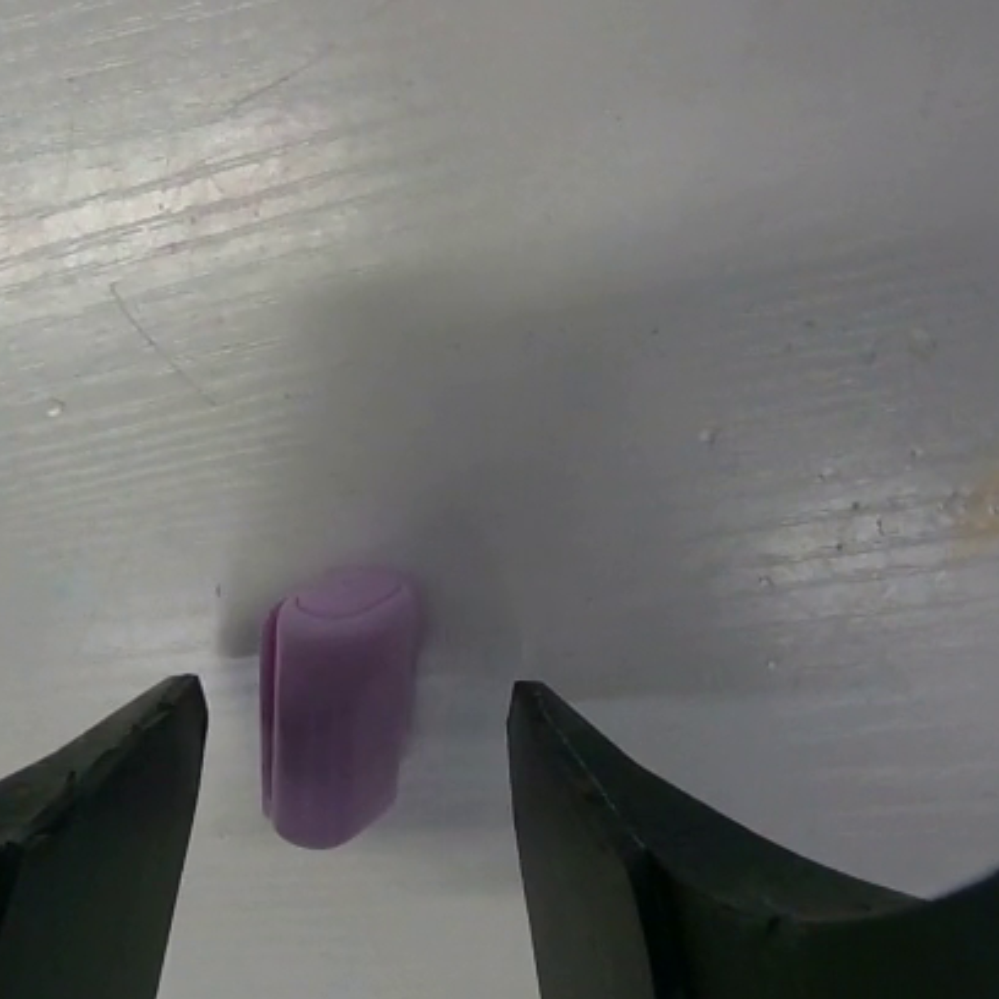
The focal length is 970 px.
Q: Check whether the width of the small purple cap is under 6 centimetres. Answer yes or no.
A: Yes.
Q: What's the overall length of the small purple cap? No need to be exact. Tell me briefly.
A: About 5 centimetres, I think.
